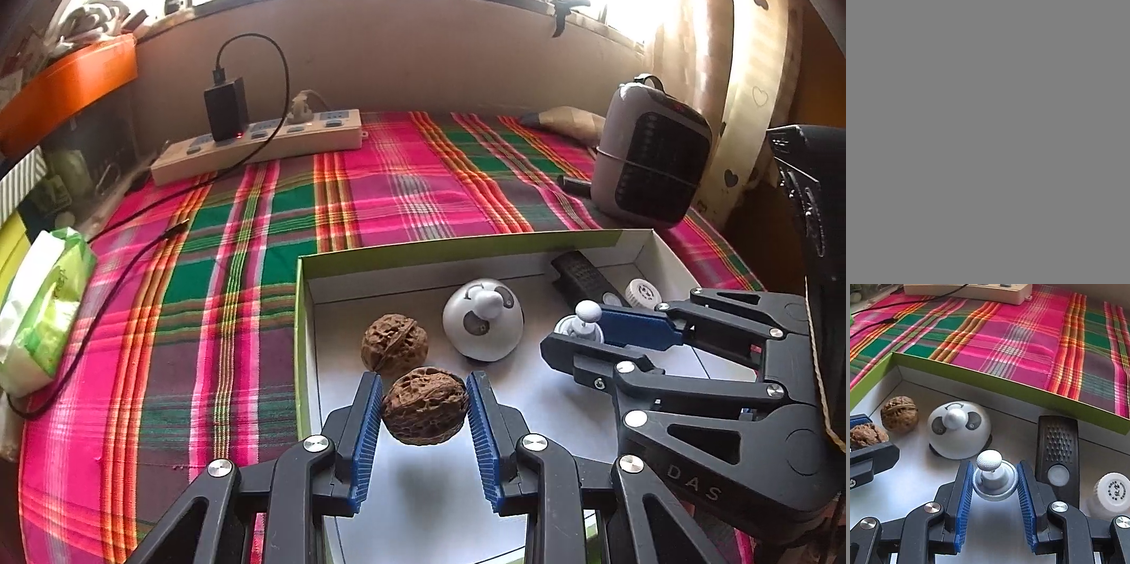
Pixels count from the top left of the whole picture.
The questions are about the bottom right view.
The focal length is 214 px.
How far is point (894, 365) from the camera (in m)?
0.18
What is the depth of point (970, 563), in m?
0.10
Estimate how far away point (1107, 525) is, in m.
0.07
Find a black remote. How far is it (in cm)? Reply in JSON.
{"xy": [1057, 451], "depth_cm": 12.1}
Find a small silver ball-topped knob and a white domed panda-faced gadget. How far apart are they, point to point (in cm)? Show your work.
Small silver ball-topped knob: at (993, 475), depth: about 10.4 cm
White domed panda-faced gadget: at (958, 429), depth: about 13.7 cm
Offset in the image plane: about 3.0 cm
Depth offset = 13.7 - 10.4 = 3.3 cm
Total distance = sqrt(offset in the image plane^2 + depth offset^2) = sqrt(3.0^2 + 3.3^2) = 4.5 cm
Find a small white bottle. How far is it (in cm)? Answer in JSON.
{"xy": [1112, 492], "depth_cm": 10.6}
